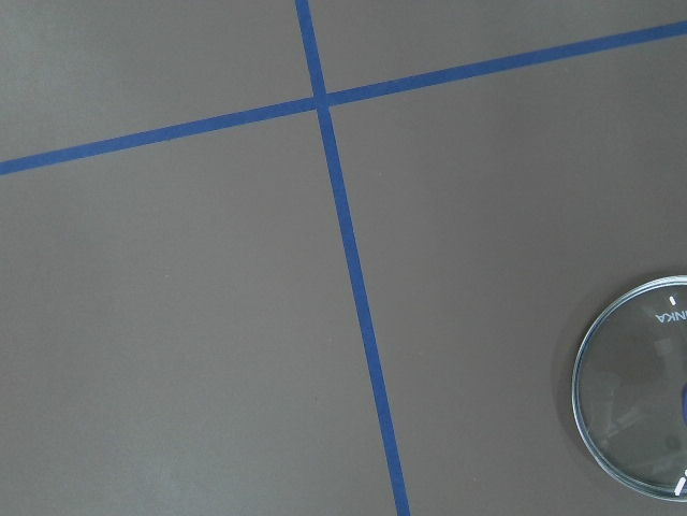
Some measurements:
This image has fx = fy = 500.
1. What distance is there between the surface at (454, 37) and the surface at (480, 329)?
22.7 cm.
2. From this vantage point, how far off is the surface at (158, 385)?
39.4 cm.
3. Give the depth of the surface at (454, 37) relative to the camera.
38.4 cm.
